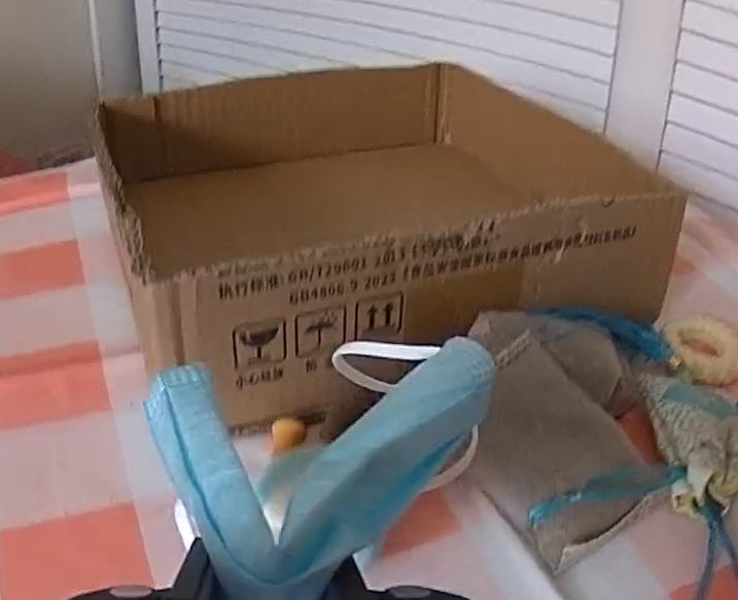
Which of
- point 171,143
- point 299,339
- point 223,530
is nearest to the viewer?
point 223,530

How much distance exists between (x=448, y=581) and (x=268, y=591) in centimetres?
14.9

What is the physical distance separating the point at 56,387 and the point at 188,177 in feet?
0.665

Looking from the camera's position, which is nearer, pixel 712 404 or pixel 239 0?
pixel 712 404

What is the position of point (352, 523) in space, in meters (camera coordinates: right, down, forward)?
(-0.002, 0.037, 0.123)

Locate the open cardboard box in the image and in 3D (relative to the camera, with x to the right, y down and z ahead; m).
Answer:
(384,240), at (0.006, -0.021, 0.277)

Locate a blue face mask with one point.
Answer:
(334, 465)

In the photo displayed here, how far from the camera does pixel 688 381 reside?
0.331 metres

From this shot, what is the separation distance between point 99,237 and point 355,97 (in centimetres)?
19.6

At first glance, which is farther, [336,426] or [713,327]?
[713,327]

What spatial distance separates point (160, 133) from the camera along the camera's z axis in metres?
0.466

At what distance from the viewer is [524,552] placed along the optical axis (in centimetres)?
25.5

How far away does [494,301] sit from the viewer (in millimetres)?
315

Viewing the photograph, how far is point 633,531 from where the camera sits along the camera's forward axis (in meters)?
0.263

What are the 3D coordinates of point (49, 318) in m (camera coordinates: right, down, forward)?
(-0.160, 0.008, 0.365)

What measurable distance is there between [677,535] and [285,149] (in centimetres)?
35.3

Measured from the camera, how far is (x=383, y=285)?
0.288 metres

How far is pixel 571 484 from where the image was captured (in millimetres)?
261

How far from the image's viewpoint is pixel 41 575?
235 millimetres
